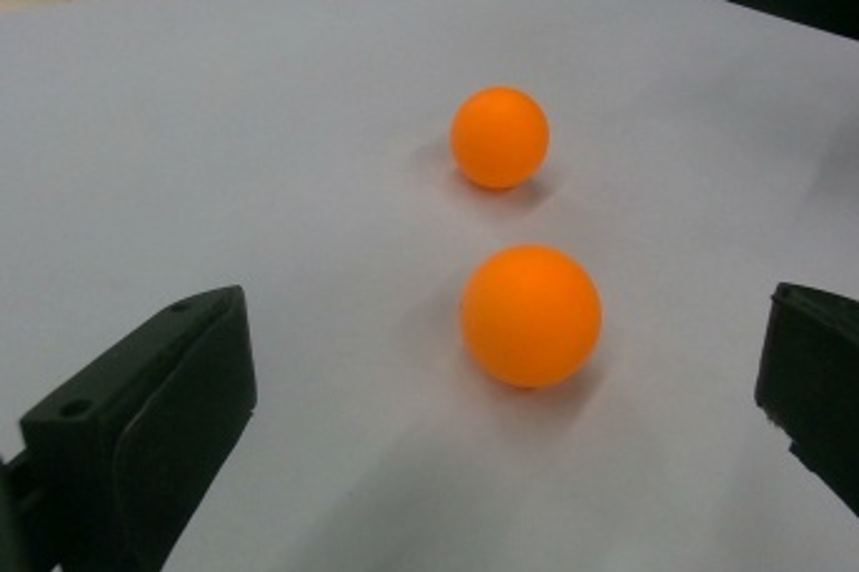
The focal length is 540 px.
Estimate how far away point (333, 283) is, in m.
0.186
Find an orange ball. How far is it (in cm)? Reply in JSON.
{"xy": [533, 298], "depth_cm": 14.0}
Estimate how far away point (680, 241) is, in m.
0.221
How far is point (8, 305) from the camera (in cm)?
16.6
